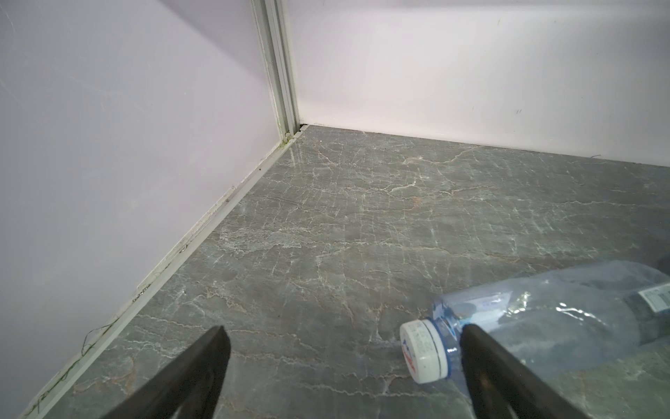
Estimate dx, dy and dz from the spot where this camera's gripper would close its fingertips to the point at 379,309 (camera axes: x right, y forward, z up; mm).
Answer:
(35, 107, -31)

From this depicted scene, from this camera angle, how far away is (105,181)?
0.22m

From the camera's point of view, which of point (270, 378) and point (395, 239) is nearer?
point (270, 378)

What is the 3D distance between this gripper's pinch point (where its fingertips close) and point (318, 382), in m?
0.10

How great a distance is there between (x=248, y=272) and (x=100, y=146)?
0.17m

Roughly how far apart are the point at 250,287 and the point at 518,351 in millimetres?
205

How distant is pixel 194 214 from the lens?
0.32m

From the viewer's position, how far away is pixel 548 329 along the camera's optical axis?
0.14 meters

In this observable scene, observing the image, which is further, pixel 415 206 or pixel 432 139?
pixel 432 139

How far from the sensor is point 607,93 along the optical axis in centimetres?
31.9

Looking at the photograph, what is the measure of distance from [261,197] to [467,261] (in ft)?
0.82

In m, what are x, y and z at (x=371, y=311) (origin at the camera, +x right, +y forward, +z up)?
(0.027, 0.201, -0.084)

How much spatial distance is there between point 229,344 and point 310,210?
199 mm

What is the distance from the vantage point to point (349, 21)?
1.208 feet

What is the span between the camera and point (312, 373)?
0.563ft

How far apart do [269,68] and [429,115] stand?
291 mm

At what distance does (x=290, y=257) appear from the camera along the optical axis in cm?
24.4

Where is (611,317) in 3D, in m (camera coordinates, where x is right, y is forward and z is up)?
(0.159, 0.138, -0.061)

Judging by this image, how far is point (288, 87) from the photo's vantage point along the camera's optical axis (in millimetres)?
443

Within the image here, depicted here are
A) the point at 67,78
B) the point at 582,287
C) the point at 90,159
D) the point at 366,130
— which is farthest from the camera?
the point at 366,130

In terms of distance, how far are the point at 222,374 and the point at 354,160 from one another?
1.017 ft

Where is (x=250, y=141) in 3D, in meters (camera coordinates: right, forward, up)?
(-0.154, 0.407, 0.104)

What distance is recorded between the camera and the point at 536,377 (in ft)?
0.22

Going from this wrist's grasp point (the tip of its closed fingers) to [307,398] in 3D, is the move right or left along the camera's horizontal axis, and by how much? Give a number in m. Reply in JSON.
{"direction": "left", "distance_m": 0.021}

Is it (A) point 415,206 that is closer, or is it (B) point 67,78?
(B) point 67,78

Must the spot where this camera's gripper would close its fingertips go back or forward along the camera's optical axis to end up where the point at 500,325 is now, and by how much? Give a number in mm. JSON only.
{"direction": "forward", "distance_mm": 45}

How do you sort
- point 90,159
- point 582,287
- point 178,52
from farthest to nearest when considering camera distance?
point 178,52 → point 90,159 → point 582,287
